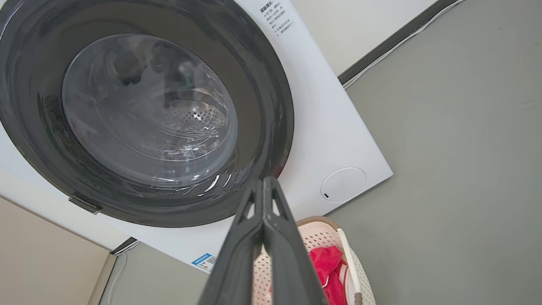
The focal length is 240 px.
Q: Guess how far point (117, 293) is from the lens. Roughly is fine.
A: 43in
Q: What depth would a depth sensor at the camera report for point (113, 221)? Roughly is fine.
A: 22in
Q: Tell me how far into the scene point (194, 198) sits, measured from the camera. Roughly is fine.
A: 20in
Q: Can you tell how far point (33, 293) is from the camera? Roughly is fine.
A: 38in
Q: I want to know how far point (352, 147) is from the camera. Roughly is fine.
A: 21in
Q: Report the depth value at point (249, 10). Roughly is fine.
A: 14in
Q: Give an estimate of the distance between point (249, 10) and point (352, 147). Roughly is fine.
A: 14in
